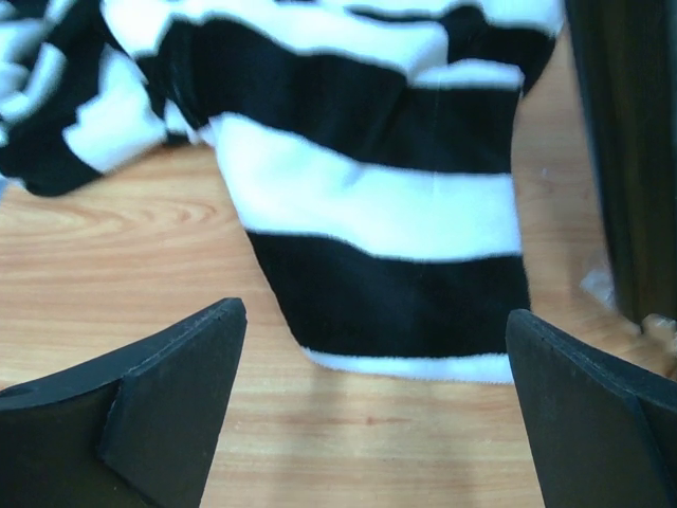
> How far is the surface at (187, 381) from me, looking through this camera? Write numbers in words.
one hundred nine millimetres
> How far is the surface at (633, 159) from me, looking through this camera? Write numbers in words.
one hundred twenty-four millimetres
> How far is the surface at (318, 279) from me, looking through this camera? Write numbers in words.
two hundred twenty-nine millimetres
> How far is the surface at (15, 175) from me, looking through this camera? Write numbers in words.
three hundred nineteen millimetres
> How far is the surface at (70, 417) from me, looking through this camera? Write numbers in words.
sixty-nine millimetres
